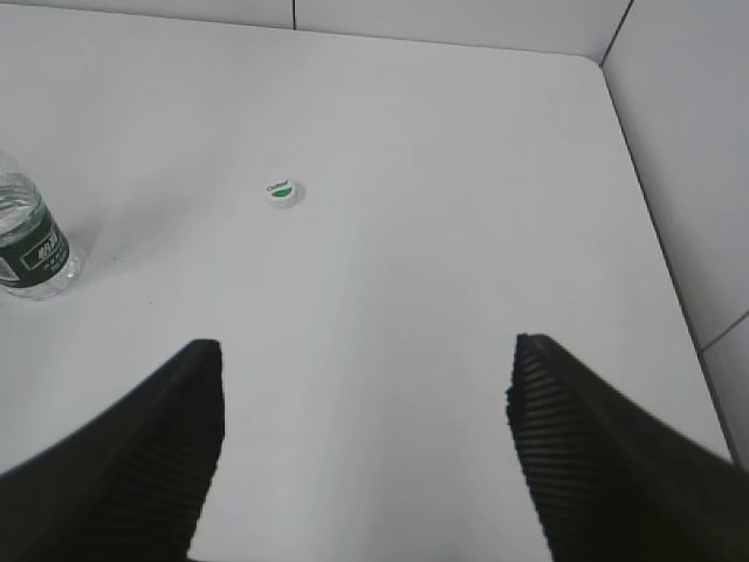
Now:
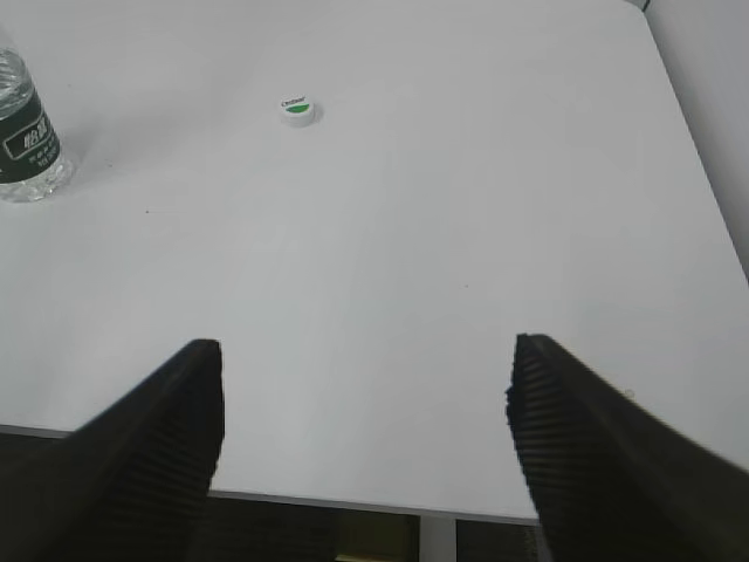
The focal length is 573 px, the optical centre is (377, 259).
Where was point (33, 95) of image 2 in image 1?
[44, 215]
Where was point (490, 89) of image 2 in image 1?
[457, 157]
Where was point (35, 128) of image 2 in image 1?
[48, 240]
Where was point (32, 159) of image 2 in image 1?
[46, 266]
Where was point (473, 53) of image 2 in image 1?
[441, 121]
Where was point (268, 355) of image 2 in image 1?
[264, 433]
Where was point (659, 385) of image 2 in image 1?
hidden
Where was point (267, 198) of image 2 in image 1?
[257, 280]
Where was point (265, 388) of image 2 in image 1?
[262, 465]
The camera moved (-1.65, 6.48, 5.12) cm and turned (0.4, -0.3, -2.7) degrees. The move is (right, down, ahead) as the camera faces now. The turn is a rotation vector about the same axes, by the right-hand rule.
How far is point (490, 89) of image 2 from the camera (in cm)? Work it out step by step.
In image 1: (457, 157)
Lens distortion: small
With the camera's turn undone = (457, 157) rotated by (-0.4, 0.3, 2.7) degrees = (465, 165)
Parallax in y = 165 − 89 = 76 px
Pixels from centre = 165 − 259 = -94 px
Depth = (focal length × move down − pixels from centre × move ahead) / parallax = (573 × 6.48 − (-94) × 5.12) / 76 = (3713.04 − (-481.28)) / 76 = 4194.32 / 76 = 55.2 cm
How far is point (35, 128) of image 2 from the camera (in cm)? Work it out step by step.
In image 1: (48, 240)
Lens distortion: small
With the camera's turn undone = (48, 240) rotated by (-0.4, 0.3, 2.7) degrees = (53, 229)
Parallax in y = 229 − 128 = 101 px
Pixels from centre = 229 − 259 = -30 px
Depth = (focal length × move down − pixels from centre × move ahead) / parallax = (573 × 6.48 − (-30) × 5.12) / 101 = (3713.04 − (-153.6)) / 101 = 3866.64 / 101 = 38.3 cm
